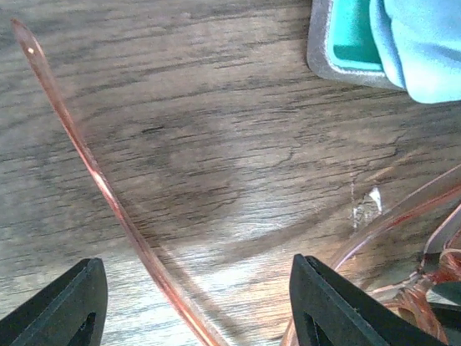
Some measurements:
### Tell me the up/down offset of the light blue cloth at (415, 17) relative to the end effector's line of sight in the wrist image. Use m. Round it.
Up 0.07 m

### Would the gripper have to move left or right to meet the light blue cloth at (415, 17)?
Right

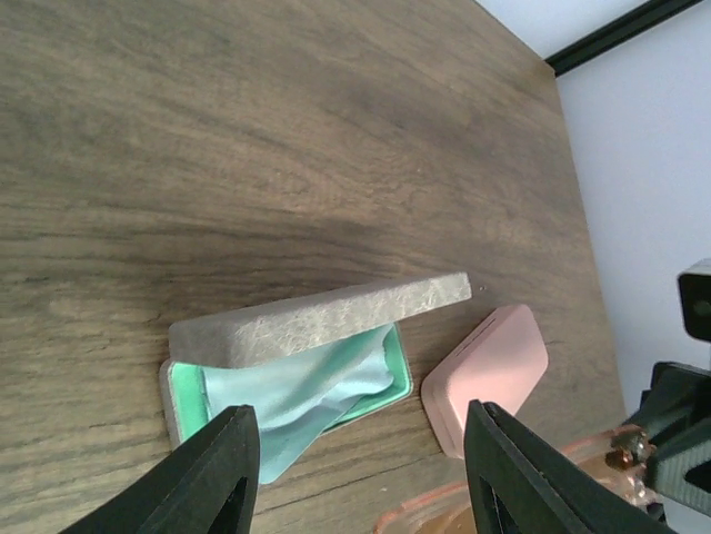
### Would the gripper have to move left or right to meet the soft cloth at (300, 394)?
Left

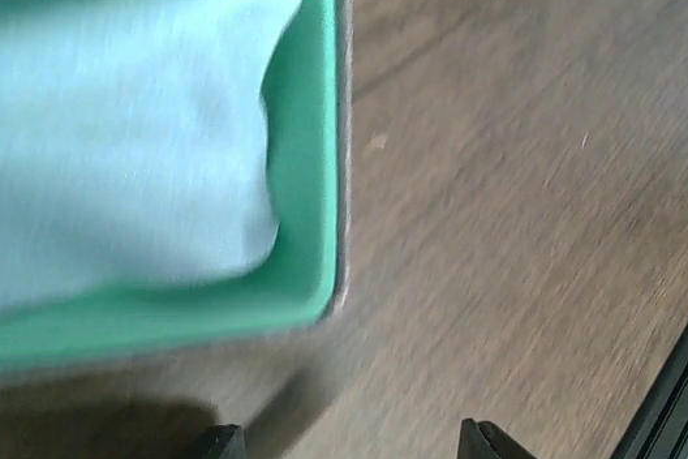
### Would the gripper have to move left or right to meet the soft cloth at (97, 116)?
Left

